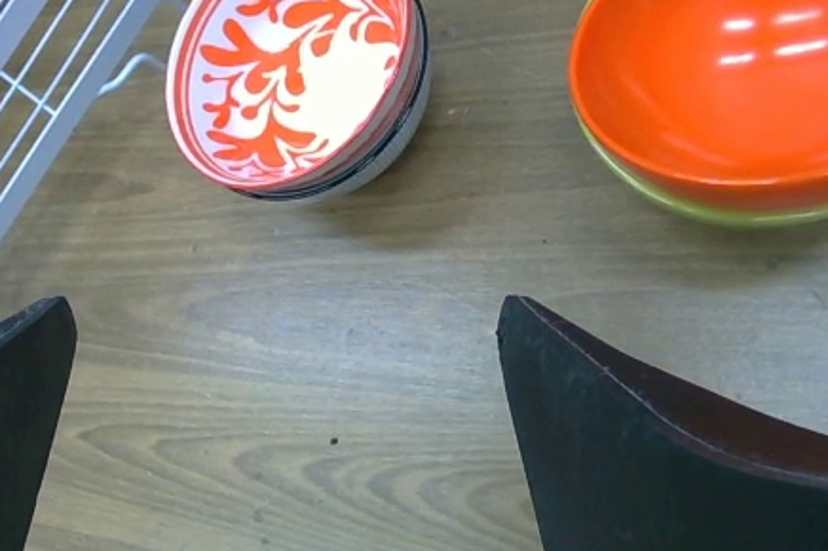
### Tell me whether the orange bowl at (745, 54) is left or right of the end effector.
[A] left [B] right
[B]

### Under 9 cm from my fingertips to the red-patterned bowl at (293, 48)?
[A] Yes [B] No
[B]

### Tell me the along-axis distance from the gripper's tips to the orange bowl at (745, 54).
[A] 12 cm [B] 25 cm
[A]

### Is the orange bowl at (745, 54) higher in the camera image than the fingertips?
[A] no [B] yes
[B]

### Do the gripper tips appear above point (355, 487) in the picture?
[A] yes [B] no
[A]

